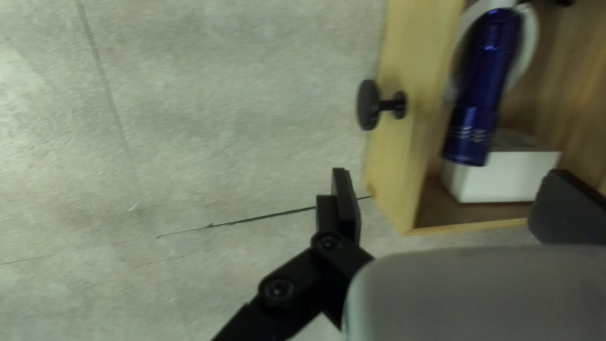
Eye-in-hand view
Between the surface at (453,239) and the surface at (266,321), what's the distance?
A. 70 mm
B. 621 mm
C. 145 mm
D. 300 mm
D
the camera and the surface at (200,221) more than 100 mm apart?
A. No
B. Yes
B
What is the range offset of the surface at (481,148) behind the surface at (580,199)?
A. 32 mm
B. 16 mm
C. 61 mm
C
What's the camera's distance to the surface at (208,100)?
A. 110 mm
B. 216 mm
B
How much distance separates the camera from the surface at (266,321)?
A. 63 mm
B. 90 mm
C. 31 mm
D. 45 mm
B
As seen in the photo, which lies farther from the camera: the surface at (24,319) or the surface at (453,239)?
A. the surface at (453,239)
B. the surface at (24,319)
A
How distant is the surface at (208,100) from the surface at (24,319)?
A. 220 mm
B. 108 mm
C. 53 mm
A
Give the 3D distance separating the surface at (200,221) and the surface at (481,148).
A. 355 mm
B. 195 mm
B
